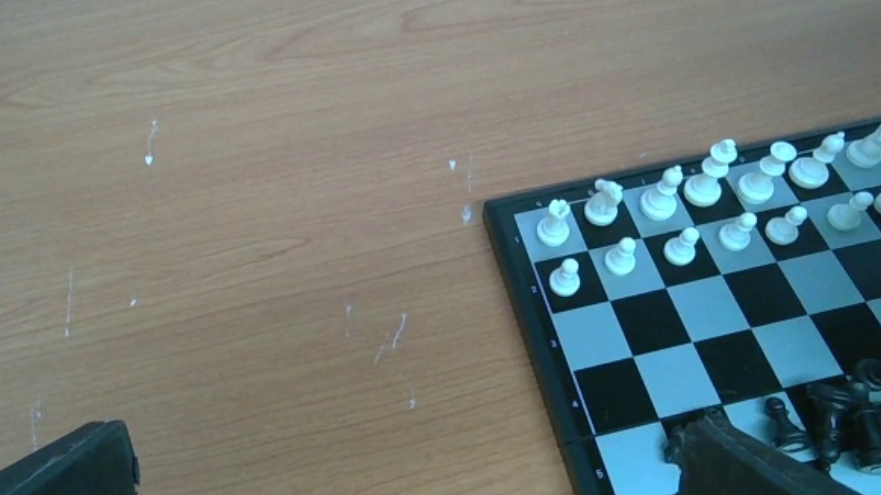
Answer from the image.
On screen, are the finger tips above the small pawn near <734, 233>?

No.

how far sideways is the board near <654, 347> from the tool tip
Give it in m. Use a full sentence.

To be in line with the board near <654, 347>, the fingertips should slide 0.125 m to the right.

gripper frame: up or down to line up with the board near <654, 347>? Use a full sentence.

In the end effector's frame, pointing straight at the board near <654, 347> requires the gripper to move down.

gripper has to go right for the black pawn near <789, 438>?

Yes.

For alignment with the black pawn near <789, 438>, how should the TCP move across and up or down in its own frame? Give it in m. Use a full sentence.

In gripper coordinates, pointing the fingers straight at the black pawn near <789, 438> calls for a shift of 0.174 m to the right and 0.119 m down.

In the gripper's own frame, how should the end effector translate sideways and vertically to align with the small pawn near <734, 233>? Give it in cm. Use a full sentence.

The sideways and vertical offset from the gripper's axis to the small pawn near <734, 233> is 17.7 cm to the right and 5.6 cm down.

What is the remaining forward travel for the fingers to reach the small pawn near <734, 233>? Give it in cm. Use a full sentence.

In the pointing direction, the distance still to close between the jaws and the small pawn near <734, 233> is 21.9 cm.

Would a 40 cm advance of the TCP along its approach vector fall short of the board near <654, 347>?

No.

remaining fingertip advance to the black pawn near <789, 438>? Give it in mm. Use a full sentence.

The black pawn near <789, 438> lies ahead of the gripper tips, along the gripper axis, by 133 mm.

